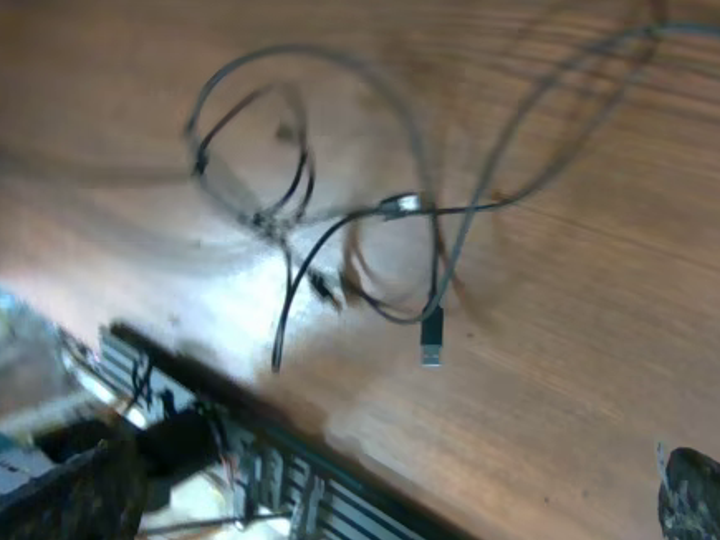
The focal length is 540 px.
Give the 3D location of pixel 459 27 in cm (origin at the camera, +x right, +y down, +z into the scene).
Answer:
(6.0, -14.6, 31.9)

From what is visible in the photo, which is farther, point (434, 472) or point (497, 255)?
point (434, 472)

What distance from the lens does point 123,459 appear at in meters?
0.091

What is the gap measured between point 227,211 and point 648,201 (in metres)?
0.341

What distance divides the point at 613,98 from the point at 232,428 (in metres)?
0.414

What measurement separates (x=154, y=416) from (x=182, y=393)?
6.1 cm

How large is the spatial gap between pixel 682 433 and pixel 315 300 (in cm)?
27.5

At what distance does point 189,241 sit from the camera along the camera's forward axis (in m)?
0.526

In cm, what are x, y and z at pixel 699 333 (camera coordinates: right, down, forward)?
(18.2, 3.4, 27.1)

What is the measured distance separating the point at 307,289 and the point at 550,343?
7.98 inches

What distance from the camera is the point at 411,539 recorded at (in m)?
0.408

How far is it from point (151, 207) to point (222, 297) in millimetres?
123

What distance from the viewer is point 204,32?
1.491 ft

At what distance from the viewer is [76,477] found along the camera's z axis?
8.1cm

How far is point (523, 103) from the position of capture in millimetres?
305

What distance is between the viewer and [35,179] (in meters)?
0.690

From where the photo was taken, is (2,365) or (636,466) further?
(2,365)

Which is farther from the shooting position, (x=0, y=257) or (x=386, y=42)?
(x=0, y=257)

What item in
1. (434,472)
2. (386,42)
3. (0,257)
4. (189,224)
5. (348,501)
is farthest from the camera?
(0,257)

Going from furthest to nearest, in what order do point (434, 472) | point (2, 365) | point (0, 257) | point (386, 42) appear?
point (2, 365) → point (0, 257) → point (434, 472) → point (386, 42)

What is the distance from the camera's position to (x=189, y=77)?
477 mm

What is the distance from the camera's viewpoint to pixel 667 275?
0.274 meters

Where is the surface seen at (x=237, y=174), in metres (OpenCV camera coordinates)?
(-0.102, -0.080, 0.466)
